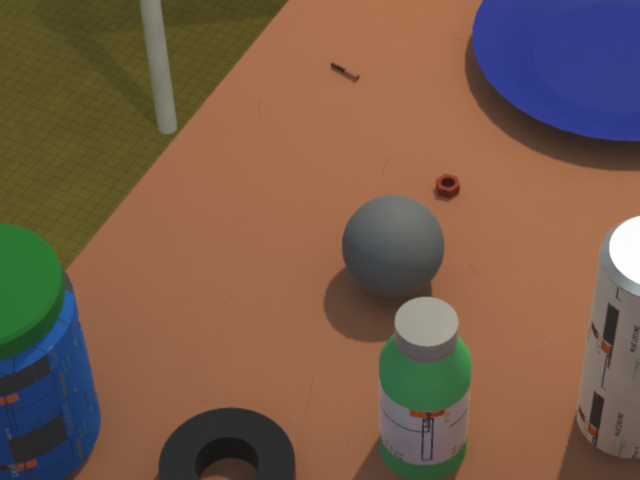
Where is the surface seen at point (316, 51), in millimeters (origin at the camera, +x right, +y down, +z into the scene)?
(-2, -122, 1038)

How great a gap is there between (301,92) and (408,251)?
0.193m

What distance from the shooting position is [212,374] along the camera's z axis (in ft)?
2.836

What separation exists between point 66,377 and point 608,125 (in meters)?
0.378

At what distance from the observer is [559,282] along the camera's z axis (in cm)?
90.0

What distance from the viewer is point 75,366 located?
2.555 ft

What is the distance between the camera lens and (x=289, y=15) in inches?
41.84

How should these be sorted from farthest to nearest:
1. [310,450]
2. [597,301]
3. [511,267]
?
[511,267], [310,450], [597,301]

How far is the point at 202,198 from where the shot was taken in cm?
95.3

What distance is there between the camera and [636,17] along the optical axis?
1044mm

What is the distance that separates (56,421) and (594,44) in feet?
1.464

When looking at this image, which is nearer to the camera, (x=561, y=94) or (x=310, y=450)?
(x=310, y=450)

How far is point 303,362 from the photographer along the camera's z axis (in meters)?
0.868

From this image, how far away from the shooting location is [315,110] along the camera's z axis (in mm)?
1001

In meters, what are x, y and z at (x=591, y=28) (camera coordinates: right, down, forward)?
(0.176, -0.137, 1.038)

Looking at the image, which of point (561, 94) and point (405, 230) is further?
point (561, 94)

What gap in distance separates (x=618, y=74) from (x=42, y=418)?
442mm

